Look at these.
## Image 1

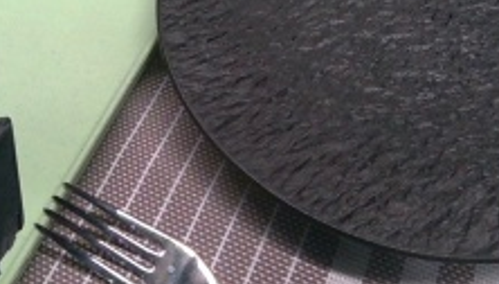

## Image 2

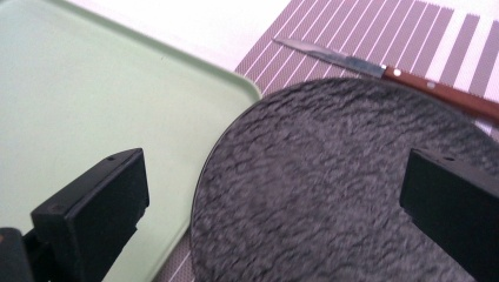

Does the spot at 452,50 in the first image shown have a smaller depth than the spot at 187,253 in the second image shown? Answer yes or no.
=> no
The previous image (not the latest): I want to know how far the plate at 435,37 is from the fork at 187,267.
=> approximately 135 millimetres
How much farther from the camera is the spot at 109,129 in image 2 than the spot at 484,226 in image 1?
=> 57 millimetres
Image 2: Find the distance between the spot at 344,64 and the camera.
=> approximately 231 millimetres
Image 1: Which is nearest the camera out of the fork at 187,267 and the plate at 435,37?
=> the fork
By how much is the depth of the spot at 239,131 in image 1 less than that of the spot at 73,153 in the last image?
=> 40 millimetres
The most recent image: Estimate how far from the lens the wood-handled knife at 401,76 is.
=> approximately 210 millimetres
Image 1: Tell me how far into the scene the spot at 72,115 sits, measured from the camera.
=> approximately 195 millimetres
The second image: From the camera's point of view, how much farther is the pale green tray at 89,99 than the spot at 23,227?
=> approximately 49 millimetres
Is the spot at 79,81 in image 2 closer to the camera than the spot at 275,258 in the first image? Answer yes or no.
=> no
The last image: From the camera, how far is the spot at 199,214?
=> approximately 162 millimetres
